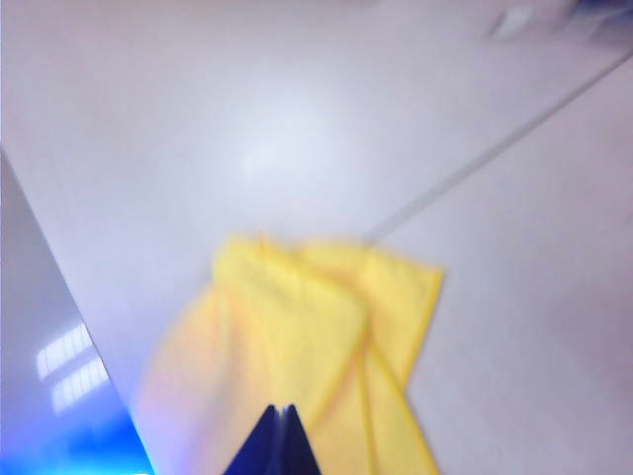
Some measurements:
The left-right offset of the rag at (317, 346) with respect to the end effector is 3 mm to the right.
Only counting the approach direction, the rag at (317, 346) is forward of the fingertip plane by 151 mm.
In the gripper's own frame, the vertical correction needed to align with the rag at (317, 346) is 134 mm down.
